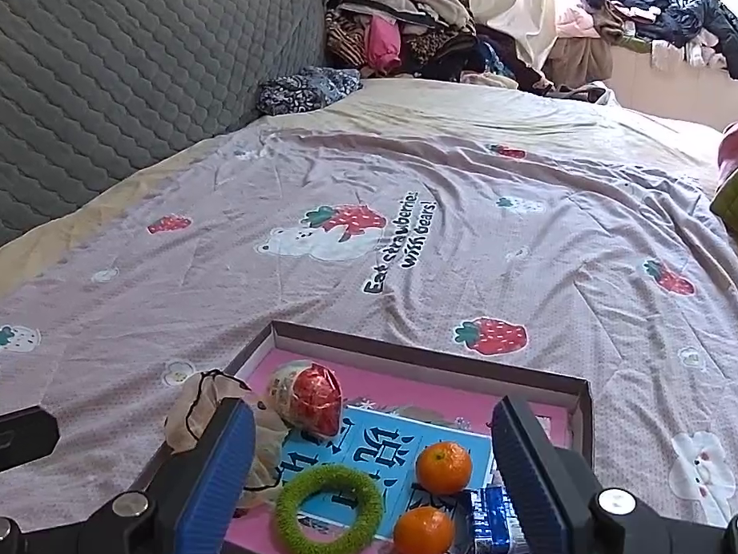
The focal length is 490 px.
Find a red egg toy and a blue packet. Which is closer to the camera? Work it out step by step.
Red egg toy: pixel (310, 396), depth ≈ 36.0 cm
Blue packet: pixel (490, 528), depth ≈ 27.3 cm
Depths: 27.3 < 36.0
Closer: blue packet
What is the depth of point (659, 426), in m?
0.362
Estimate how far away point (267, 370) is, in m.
0.442
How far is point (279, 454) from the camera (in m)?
0.339
